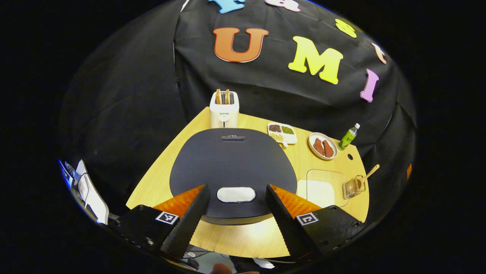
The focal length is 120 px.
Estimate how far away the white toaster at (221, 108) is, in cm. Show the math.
Physical span: about 11.0 cm
Endpoints: (209, 108), (239, 108)
Span in the image = 239 - 209 = 30 px
Depth = focal length * physical span / span in the image = 120 * 11.0 / 30 = 44.0 cm
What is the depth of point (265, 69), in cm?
55.5
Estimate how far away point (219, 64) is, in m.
0.563
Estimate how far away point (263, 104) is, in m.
0.702
